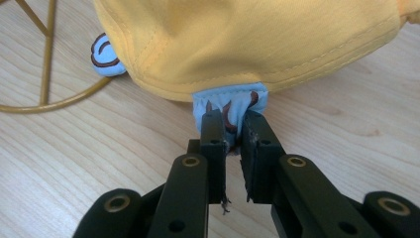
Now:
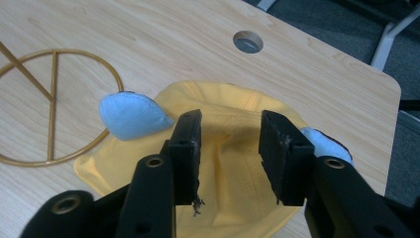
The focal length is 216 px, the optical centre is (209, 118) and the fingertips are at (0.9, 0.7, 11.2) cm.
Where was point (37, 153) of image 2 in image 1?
[27, 97]
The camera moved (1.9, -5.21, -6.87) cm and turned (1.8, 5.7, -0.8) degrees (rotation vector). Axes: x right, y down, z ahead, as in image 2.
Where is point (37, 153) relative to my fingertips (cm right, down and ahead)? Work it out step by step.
Match in image 1: (27, 97)
Lens distortion: small
Corrected for the turn = (27, 97) rotated by (-1.8, -5.7, 0.8) degrees = (-12, 99)
Parallax in y = 99 − 153 = -54 px
Pixels from centre = 99 − 118 = -19 px
Depth = (focal length × move down − pixels from centre × move ahead) / parallax = (216 × (-5.21) − (-19) × (-6.87)) / (-54) = (-1125.36 − 130.53) / (-54) = -1255.89 / (-54) = 23.3 cm
Right of the camera ≈ -18.8 cm
Down from the camera ≈ 3.8 cm
Offset = (right, down, depth) − fingertips = (-18.8, 3.8, 23.3) − (0.9, 0.7, 11.2) = (-19.7, 3.1, 12.1) cm
Between the fingers? no
